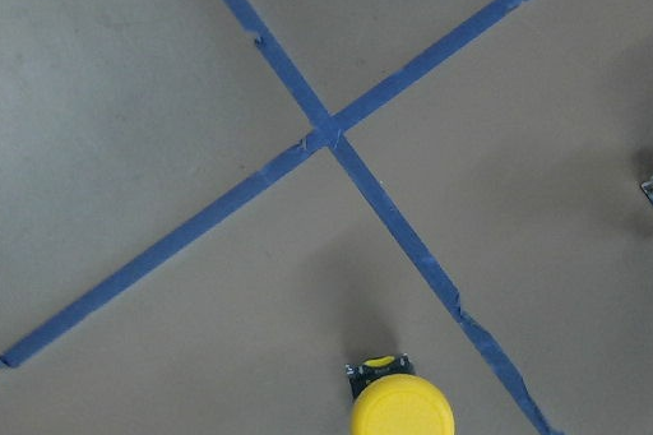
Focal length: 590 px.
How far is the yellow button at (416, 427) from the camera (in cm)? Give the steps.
Physical size ~ 4.5 cm
Edge pixels: (351, 427), (454, 427)
Size in pixels = 454 - 351 = 103 px
Depth = focal length * physical size / size in pixels = 590 * 4.5 / 103 = 25.8 cm
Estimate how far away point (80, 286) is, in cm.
34.7
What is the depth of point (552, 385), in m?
0.336
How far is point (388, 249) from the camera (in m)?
0.337
